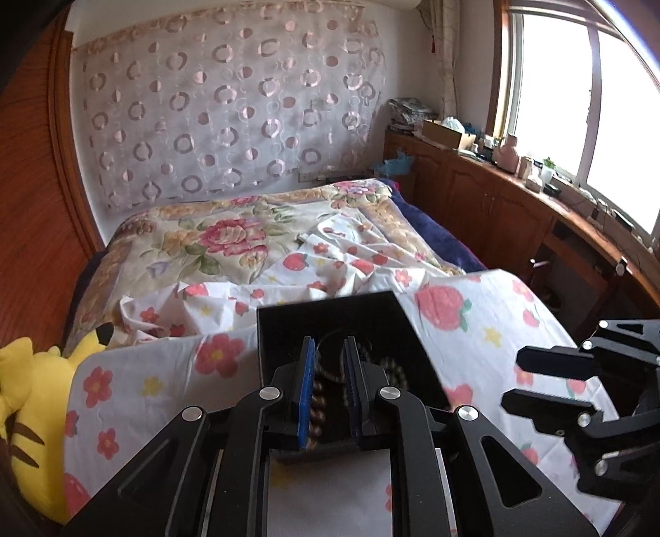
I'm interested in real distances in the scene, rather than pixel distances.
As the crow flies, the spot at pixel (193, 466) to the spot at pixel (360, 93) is 213.6 centimetres.
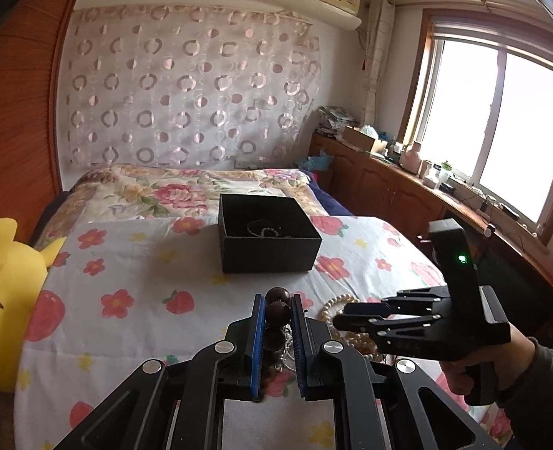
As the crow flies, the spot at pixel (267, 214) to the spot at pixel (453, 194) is 162.1 centimetres.
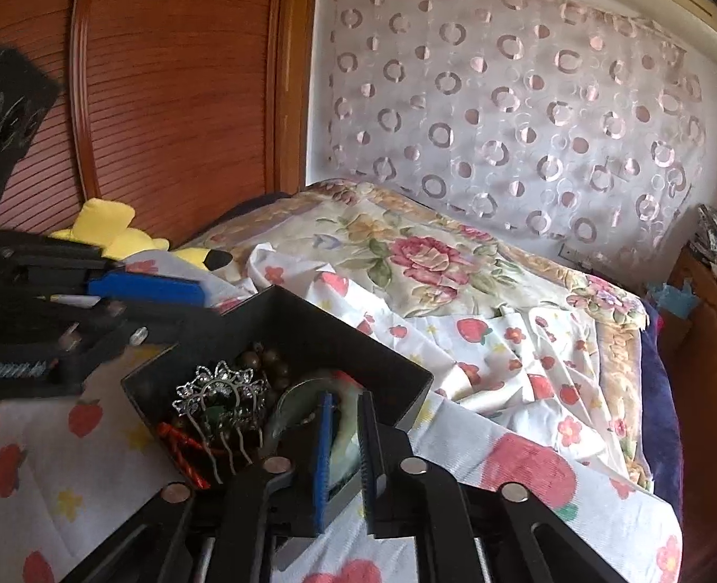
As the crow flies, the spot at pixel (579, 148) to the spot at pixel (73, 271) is 194.4 centimetres.
